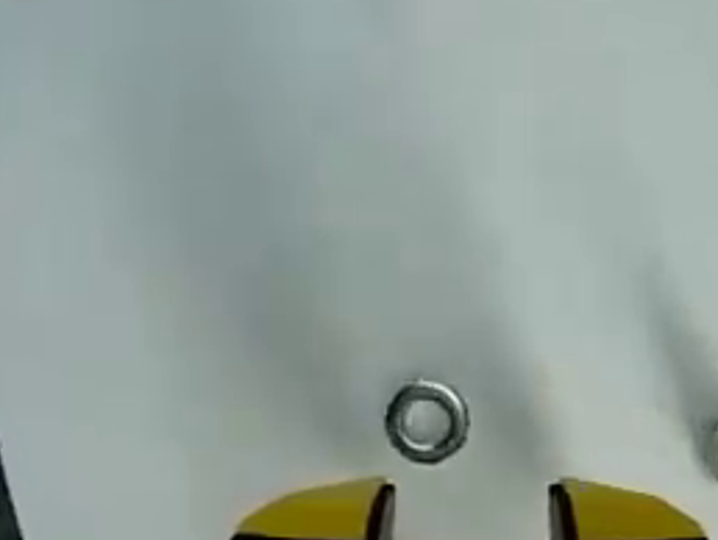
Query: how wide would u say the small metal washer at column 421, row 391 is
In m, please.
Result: Somewhere near 0.019 m.
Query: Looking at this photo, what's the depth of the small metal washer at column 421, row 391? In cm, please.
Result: It's roughly 13.4 cm from the lens.
